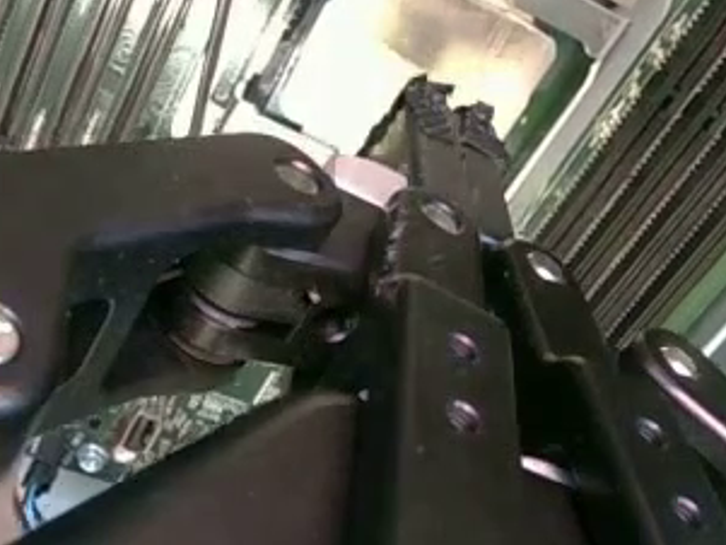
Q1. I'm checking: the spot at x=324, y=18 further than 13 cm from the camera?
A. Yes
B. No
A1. A

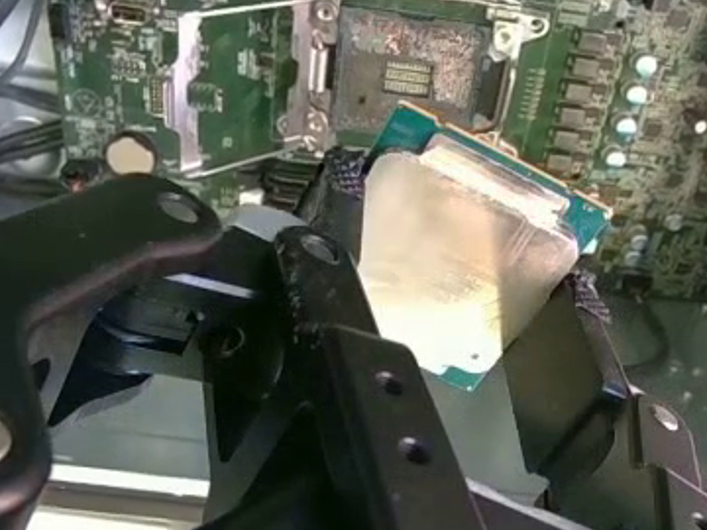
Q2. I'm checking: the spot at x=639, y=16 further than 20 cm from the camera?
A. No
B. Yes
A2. B

